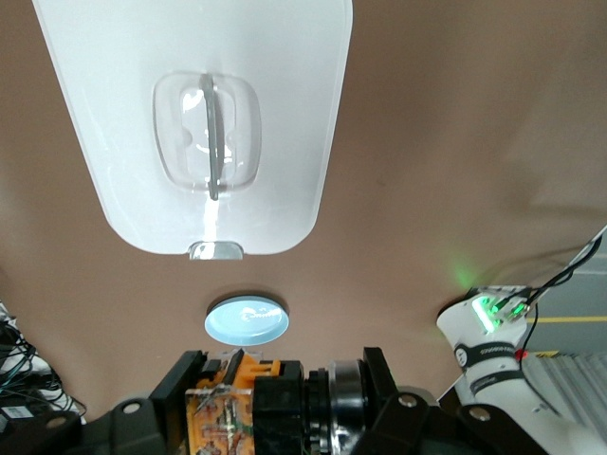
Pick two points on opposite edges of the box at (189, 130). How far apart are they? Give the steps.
True span ≈ 24.1 cm
Edges: (75, 130), (334, 130)
Span in pixels = 334 - 75 = 259 px
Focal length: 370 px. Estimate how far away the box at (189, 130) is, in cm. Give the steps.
Depth = focal length · true span / span in pixels = 370 · 24.1 / 259 = 34.4 cm
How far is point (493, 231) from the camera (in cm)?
72.1
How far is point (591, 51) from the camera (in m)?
0.486
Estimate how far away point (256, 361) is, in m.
0.143
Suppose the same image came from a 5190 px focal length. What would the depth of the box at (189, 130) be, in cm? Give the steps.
Depth = focal length · true span / span in pixels = 5190 · 24.1 / 259 = 482.9 cm
